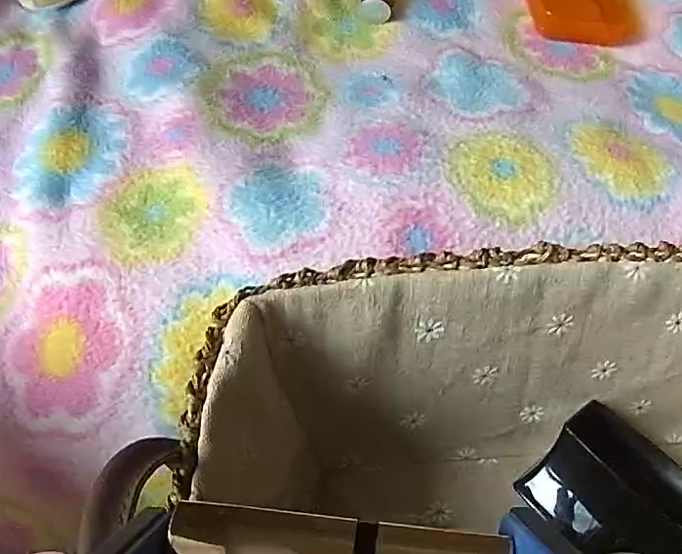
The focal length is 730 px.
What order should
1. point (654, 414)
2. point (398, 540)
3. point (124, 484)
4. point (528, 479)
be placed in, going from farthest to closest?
point (654, 414) → point (528, 479) → point (124, 484) → point (398, 540)

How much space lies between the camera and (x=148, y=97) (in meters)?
0.365

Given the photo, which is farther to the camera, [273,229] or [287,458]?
[273,229]

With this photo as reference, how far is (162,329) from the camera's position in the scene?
28.0 cm

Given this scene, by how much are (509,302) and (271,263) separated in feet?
0.330

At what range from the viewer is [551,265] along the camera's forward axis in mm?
227

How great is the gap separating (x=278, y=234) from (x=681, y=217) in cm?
17.9

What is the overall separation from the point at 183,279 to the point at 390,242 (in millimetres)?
84

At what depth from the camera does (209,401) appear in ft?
0.661

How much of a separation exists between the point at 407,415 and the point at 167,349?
0.313 ft

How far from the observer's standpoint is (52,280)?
291mm

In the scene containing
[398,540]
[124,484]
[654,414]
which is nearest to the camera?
[398,540]

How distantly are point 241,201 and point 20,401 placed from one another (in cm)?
12.4

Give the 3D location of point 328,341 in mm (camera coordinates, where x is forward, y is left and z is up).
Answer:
(234, 4, -21)

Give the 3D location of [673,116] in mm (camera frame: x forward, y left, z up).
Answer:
(372, -185, 93)

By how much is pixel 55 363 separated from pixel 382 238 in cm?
14.2

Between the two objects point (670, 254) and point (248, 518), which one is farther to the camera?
point (670, 254)

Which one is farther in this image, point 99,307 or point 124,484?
point 99,307

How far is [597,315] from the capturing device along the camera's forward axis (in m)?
0.238

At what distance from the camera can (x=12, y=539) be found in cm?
19.8

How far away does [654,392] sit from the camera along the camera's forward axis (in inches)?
10.34

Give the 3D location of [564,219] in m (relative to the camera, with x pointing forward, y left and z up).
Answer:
(0.301, -0.095, 0.026)

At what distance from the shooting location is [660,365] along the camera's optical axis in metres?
0.254
